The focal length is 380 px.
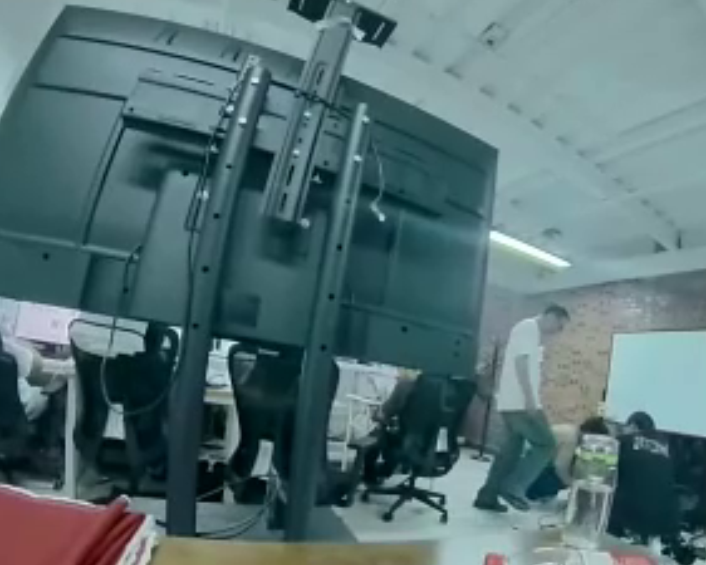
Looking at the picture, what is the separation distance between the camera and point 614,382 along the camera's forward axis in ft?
10.142

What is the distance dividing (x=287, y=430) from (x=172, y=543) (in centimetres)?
116.0

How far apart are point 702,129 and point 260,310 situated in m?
3.185

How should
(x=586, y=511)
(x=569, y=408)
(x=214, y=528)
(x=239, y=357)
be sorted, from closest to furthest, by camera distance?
1. (x=586, y=511)
2. (x=214, y=528)
3. (x=239, y=357)
4. (x=569, y=408)

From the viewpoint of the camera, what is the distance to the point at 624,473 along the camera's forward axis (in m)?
1.811

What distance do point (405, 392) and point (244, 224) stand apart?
207.2 centimetres

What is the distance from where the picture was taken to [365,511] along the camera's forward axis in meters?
2.374

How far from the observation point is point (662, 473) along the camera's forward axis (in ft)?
5.552

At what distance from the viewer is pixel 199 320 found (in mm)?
629

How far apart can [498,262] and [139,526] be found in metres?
5.412

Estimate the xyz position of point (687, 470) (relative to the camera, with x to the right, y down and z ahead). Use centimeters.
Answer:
(296.0, 153.5, 228.6)

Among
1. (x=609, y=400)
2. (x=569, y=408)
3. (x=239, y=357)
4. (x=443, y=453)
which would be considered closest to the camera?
(x=239, y=357)

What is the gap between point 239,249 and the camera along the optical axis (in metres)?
0.775

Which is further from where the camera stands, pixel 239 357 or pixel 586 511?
pixel 239 357

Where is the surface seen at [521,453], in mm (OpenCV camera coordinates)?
(1312, 1308, 2556)

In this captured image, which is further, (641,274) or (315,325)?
(641,274)

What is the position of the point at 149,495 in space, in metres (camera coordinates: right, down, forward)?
(-1.158, 1.093, 1.770)

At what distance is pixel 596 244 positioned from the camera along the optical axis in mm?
4359

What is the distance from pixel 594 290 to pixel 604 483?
4.748m

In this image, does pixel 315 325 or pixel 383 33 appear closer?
pixel 315 325

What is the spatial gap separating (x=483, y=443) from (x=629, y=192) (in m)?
3.727

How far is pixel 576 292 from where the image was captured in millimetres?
4605

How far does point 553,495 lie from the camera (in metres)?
2.767
